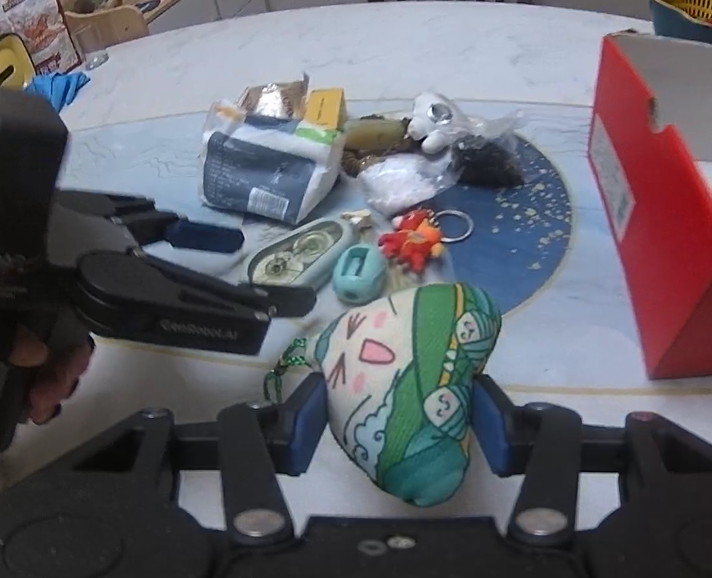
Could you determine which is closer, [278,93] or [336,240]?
[336,240]

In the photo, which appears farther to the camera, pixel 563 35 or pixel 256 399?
pixel 563 35

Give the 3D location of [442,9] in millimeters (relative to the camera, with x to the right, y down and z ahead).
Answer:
(115, -395, 589)

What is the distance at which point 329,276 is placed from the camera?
0.313 m

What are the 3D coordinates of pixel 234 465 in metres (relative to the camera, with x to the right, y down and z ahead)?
(-0.021, 0.029, 0.074)

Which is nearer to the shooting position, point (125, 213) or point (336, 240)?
point (125, 213)

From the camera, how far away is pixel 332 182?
341 millimetres

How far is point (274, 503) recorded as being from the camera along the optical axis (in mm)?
63

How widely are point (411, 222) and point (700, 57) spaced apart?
0.259 m

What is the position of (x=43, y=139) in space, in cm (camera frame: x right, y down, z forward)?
(-10.7, -4.8, 13.1)

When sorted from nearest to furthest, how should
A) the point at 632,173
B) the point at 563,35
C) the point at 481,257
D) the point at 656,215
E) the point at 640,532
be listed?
the point at 640,532 < the point at 656,215 < the point at 632,173 < the point at 481,257 < the point at 563,35

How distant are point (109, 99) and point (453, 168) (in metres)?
0.534

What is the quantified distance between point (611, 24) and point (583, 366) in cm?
53.8

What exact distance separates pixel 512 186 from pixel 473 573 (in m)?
0.328

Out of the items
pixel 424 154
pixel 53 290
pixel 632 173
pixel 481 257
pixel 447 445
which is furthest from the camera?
pixel 424 154

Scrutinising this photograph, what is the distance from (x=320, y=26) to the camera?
0.606 metres

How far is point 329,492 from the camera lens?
8.92 inches

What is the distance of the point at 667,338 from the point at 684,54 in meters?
0.224

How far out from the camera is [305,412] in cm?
11.3

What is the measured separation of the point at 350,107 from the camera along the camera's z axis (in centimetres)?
44.7

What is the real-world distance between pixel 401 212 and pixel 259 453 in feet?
0.902

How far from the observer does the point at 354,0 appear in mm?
1227

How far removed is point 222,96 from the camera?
1.682 ft
